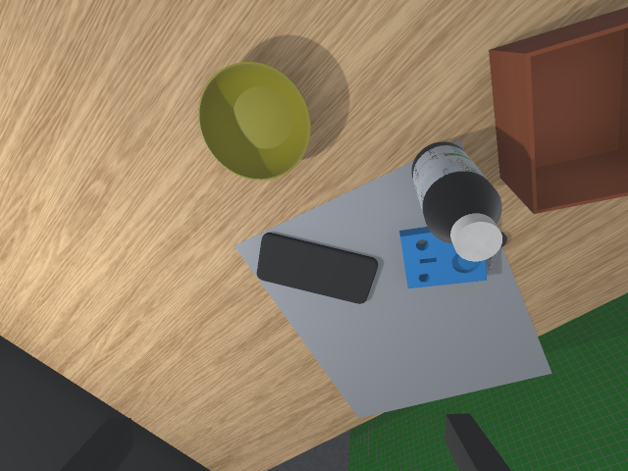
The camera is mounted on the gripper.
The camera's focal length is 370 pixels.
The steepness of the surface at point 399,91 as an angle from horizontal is 0°.
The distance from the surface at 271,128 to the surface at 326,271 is 17.9 centimetres.
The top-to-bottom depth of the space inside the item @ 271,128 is 3.2 centimetres.
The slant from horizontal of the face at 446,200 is 64°.
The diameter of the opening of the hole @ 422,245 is 1.4 centimetres.
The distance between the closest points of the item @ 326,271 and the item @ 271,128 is 8.1 centimetres.
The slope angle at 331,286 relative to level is 0°.
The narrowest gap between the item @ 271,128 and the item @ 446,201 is 10.7 centimetres.
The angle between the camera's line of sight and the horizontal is 61°.
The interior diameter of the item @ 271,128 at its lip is 10.6 centimetres.
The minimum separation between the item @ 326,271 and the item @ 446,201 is 9.7 centimetres.
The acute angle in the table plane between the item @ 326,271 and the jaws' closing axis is 12°.
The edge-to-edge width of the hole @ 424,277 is 1.3 centimetres.
